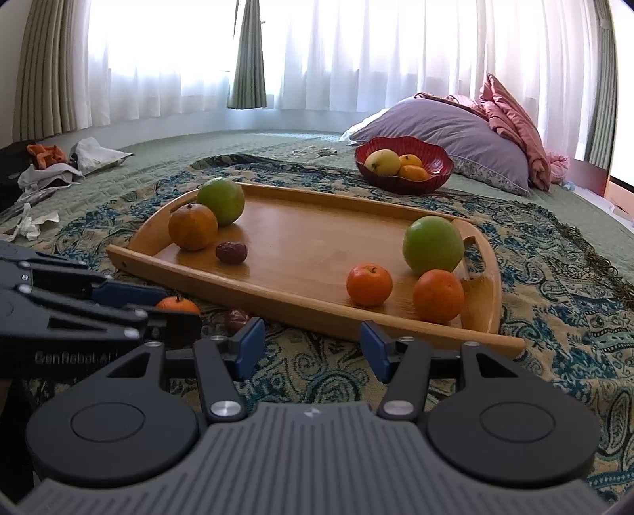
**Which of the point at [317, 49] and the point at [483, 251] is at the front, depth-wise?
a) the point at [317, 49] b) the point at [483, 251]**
b) the point at [483, 251]

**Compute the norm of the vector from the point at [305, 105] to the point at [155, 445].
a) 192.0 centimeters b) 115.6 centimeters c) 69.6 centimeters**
a) 192.0 centimeters

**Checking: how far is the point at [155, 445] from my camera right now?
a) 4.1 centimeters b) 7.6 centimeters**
a) 4.1 centimeters

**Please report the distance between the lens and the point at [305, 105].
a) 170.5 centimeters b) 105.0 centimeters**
a) 170.5 centimeters

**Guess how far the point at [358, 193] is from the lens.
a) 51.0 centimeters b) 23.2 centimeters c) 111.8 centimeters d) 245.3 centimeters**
a) 51.0 centimeters

